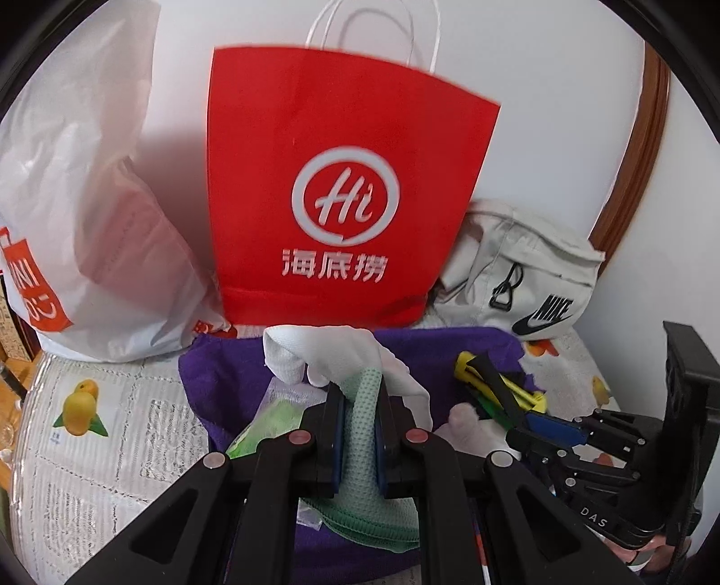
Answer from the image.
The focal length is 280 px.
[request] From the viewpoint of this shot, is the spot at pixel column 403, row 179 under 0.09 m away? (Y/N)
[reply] N
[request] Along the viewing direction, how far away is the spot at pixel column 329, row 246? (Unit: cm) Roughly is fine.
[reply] ~23 cm
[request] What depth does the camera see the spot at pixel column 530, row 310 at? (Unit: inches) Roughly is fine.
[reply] ~12 in
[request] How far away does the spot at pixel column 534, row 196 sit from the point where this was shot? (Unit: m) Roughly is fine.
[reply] ~0.37 m
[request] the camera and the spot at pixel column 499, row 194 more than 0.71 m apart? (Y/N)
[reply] N
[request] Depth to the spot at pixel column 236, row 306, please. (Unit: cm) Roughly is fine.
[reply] ~27 cm
